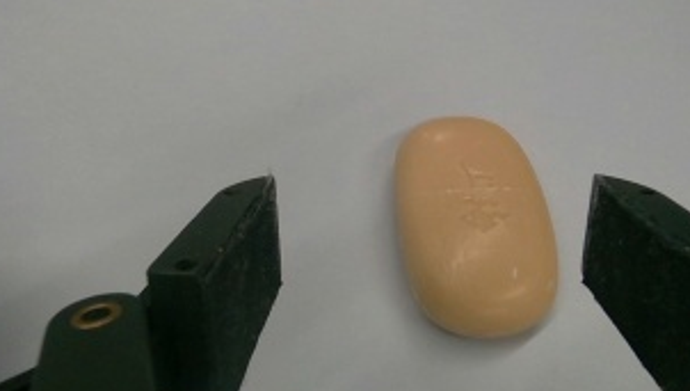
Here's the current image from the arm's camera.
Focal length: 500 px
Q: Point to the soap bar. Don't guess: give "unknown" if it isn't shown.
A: column 474, row 222
